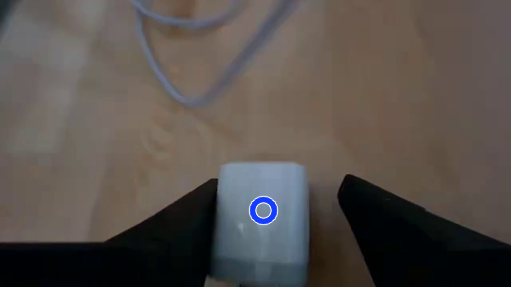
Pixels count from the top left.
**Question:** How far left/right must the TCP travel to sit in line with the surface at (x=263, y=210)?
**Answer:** Should be 0.009 meters to the left.

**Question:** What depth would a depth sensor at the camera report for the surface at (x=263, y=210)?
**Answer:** That's 0.088 meters.

